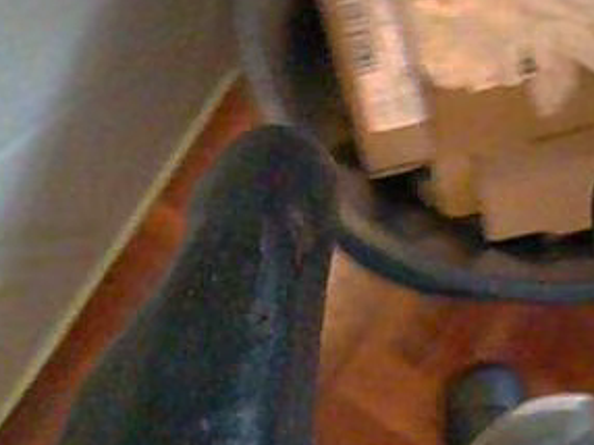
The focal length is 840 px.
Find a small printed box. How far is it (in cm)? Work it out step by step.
Location: (370, 61)
Opposite edges: (340, 75), (416, 55)
Apparent span = √((416 - 340)² + (75 - 55)²) = 79 px
Physical span ≈ 4.4 cm
Depth = focal length · physical span / apparent span = 840 · 4.4 / 79 = 46.8 cm
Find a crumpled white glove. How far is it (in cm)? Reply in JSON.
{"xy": [549, 5], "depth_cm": 47.5}
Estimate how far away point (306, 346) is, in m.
0.073
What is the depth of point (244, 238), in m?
0.072
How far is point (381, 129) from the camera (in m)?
0.471
